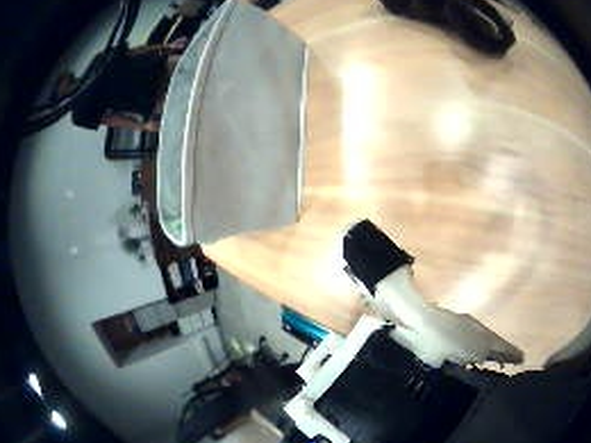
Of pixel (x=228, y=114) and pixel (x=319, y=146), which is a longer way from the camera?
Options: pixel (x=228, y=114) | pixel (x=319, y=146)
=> pixel (x=319, y=146)
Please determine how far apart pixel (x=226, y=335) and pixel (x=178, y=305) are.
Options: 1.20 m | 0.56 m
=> 1.20 m
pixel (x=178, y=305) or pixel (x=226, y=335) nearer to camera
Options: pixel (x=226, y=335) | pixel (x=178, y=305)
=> pixel (x=178, y=305)
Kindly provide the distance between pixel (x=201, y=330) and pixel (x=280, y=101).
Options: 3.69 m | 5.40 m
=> 3.69 m
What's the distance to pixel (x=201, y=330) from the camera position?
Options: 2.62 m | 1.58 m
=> 2.62 m
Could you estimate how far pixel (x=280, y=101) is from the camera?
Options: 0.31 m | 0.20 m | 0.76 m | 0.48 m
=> 0.20 m
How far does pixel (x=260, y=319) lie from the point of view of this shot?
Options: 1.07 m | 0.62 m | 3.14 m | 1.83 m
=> 1.83 m
